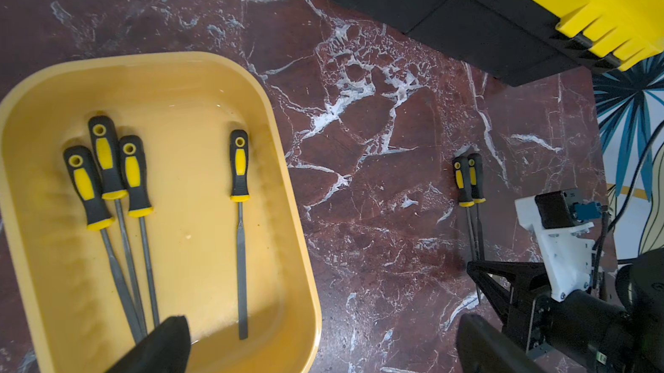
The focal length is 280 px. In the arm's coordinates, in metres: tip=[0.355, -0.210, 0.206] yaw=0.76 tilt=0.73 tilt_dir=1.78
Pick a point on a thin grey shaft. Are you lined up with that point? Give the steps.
Thin grey shaft: at (118, 277)
Going straight down, the gripper lands at: (238, 251)
Gap right in the image ≈ -0.090 m
Gap up in the image ≈ -0.014 m
Image right, in the arm's axes = (cos(yaw), sin(yaw)) = (cos(0.76), sin(0.76)) = (0.725, 0.689)
Image up, in the arm's axes = (-sin(yaw), cos(yaw)) = (-0.689, 0.725)
Move = gap right × image right + gap up × image up = -0.090 × (0.725, 0.689) + (-0.014) × (-0.689, 0.725) = (-0.056, -0.072) m
Target = tip + move = (0.355, -0.210) + (-0.056, -0.072) = (0.299, -0.282) m
Distance to move = √((-0.056)² + (-0.072)²) = 0.091 m
Lined up (within 0.02 m)? 0.091 ≥ 0.02, so no
